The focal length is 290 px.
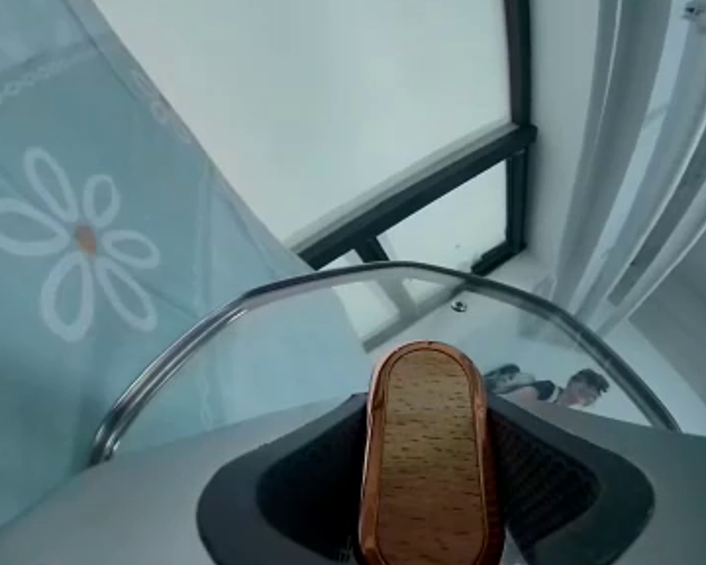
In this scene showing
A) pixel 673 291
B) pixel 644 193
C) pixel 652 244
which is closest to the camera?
pixel 644 193

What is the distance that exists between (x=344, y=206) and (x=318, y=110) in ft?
1.293

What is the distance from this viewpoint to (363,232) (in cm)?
113.3

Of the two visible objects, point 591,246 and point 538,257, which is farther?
point 538,257

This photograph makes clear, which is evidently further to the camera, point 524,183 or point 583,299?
point 583,299

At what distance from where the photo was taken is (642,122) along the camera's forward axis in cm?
67.0

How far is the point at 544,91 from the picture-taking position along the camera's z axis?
0.840 m

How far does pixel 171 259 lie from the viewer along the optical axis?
28.9 centimetres

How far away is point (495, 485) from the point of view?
77 millimetres

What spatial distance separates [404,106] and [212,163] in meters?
0.693

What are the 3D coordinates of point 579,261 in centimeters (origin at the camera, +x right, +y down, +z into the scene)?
(145.0, -10.4, 155.5)

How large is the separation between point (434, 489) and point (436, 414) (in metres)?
0.023

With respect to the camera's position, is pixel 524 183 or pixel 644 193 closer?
pixel 644 193

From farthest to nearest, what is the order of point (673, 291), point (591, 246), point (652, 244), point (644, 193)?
point (673, 291)
point (591, 246)
point (652, 244)
point (644, 193)

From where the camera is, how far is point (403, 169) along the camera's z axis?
110.2 cm

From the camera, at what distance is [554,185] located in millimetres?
1118

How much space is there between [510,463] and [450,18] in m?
1.115

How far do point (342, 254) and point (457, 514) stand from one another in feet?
3.671

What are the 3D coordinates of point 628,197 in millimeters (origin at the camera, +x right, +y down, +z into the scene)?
(1229, -367, 935)

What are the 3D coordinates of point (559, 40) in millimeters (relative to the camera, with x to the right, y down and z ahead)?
(644, -803, 624)

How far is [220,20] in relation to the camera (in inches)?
22.35

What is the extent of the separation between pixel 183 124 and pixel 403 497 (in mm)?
604

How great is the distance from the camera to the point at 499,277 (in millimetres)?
1754
